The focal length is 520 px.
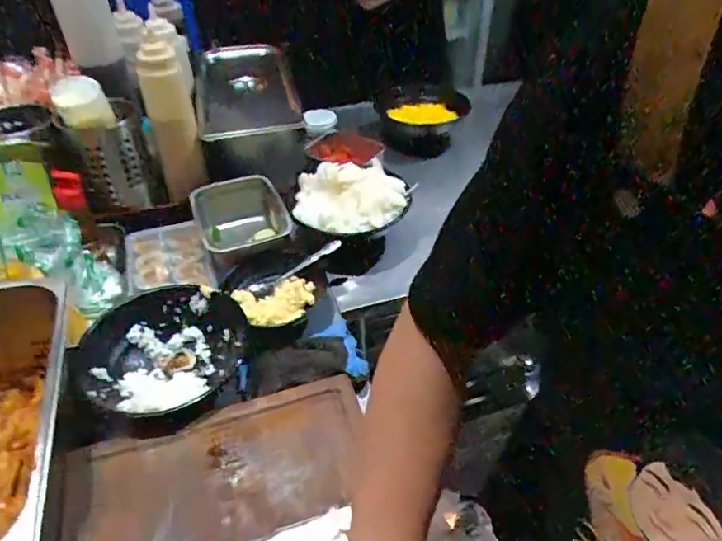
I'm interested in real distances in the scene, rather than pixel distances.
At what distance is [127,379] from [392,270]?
39.9 cm

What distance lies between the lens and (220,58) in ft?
3.503

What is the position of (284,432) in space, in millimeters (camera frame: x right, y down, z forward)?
(-81, 172, 554)

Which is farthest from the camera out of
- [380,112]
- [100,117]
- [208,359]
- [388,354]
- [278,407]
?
[380,112]

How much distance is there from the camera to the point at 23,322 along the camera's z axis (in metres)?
0.597

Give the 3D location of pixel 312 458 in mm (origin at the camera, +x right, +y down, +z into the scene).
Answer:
(-49, 190, 528)

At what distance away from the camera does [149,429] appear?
1.840 feet

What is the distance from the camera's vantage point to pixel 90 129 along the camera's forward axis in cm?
77.1

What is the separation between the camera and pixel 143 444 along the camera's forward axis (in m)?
0.543

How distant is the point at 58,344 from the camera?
49.3cm

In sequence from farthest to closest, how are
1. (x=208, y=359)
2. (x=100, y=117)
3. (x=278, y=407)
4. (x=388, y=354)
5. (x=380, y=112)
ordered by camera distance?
(x=380, y=112) > (x=100, y=117) > (x=208, y=359) > (x=278, y=407) > (x=388, y=354)

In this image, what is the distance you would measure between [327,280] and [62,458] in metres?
0.404

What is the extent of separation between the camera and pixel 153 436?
1.818 feet

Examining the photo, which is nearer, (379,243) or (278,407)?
(278,407)

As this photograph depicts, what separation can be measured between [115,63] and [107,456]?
26.83 inches

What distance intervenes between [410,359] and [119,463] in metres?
0.332

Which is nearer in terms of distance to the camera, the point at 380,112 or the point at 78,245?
the point at 78,245

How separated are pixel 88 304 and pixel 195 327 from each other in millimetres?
176

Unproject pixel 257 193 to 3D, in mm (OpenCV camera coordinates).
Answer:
(-175, -131, 888)

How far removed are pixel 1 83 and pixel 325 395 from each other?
2.772 feet

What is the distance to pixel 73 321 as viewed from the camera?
28.18 inches

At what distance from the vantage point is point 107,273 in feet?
2.558

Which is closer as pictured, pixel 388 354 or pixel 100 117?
pixel 388 354
